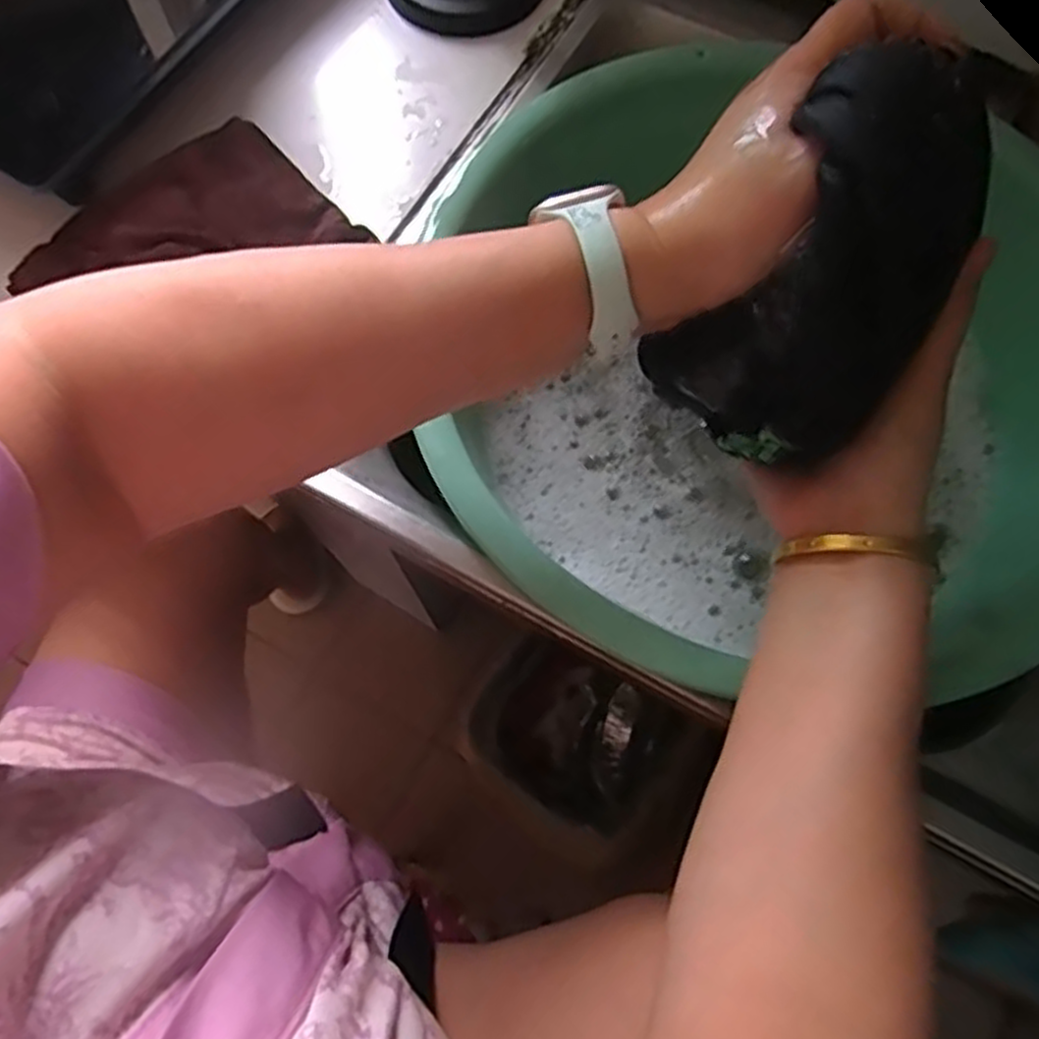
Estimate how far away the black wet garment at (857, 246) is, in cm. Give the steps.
Endpoints: (967, 66), (715, 442)
True size ~ 17.4 cm
Size in pixels = sqrt((967 - 715)**2 + (442 - 66)**2) = 453 px
Focal length ~ 780 px
Distance from the camera = focal length * true size / size in pixels = 780 * 17.4 / 453 = 30.0 cm
